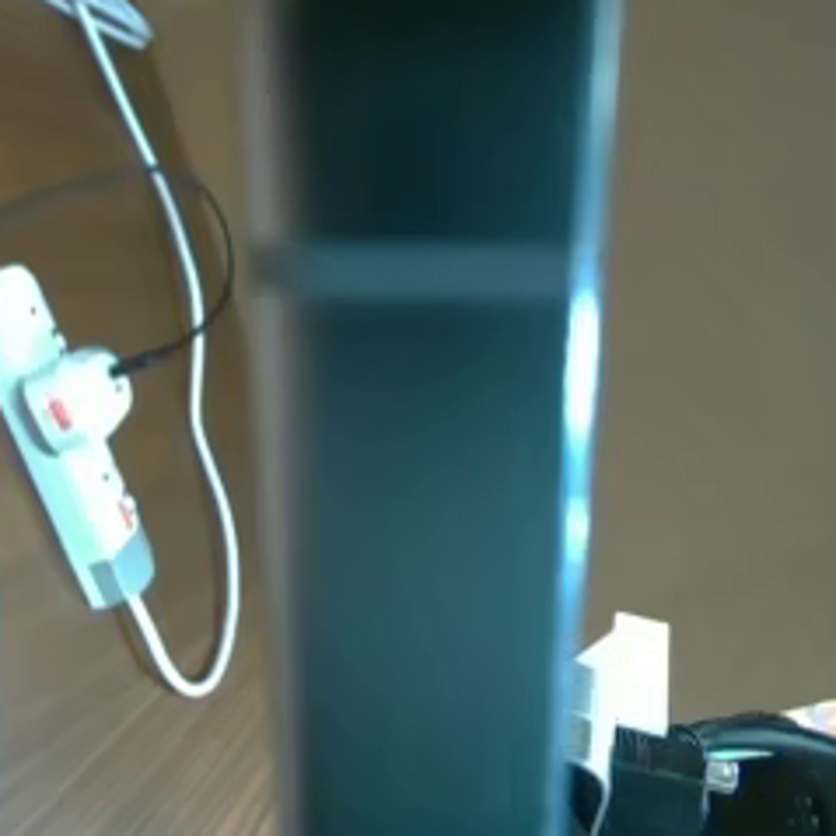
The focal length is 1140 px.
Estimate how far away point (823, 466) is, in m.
0.97
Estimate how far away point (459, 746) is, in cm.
5.7
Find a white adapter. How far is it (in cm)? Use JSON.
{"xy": [57, 393], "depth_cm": 62.0}
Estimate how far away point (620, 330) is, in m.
0.97
